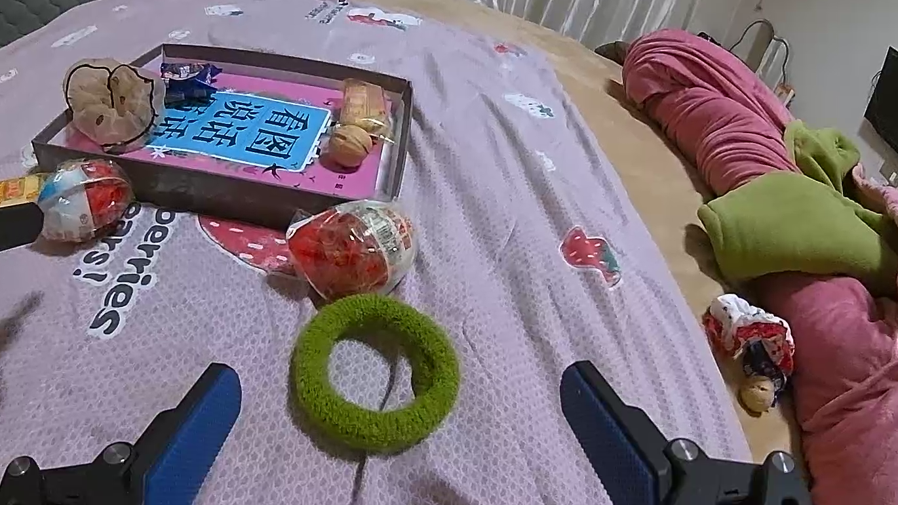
**Question:** Which way does the beige scrunchie slide in the picture if it's pulled away from the red wrapped egg @ (x=352, y=248), right or left?
**Answer:** left

**Question:** With y measured upward from the image's bottom edge, which of the blue-and-white wrapped egg @ (x=85, y=200) or the beige scrunchie comes first when sorting by y ascending?
**Answer:** the blue-and-white wrapped egg

**Question:** Should a gripper that must stay clear of the biscuit pack avoid moving left from the beige scrunchie, as seen by the camera?
**Answer:** no

**Question:** If the arm drove the camera straight at either of the walnut or the blue-and-white wrapped egg @ (x=85, y=200) at the same speed, which would leave more time to stop before impact?
**Answer:** the walnut

**Question:** If a radar at the camera scanned the scene, which of the red wrapped egg @ (x=352, y=248) or the walnut would give the shorter echo delay?
**Answer:** the red wrapped egg

